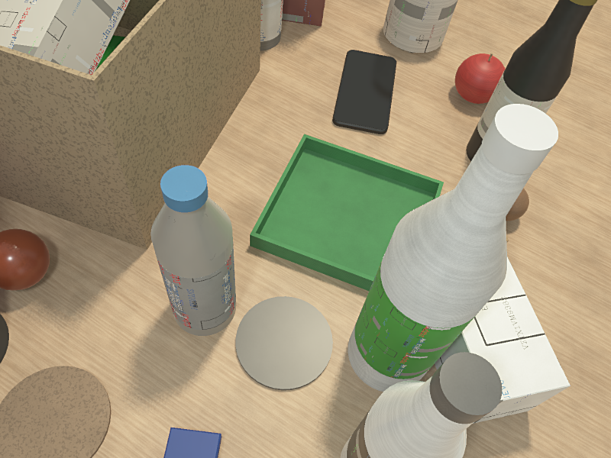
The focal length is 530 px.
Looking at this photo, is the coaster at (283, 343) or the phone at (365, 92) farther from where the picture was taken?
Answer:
The phone.
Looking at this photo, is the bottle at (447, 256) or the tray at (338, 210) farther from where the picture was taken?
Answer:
The tray.
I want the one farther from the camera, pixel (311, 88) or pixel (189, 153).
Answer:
Pixel (311, 88).
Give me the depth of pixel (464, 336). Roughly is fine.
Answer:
430mm.
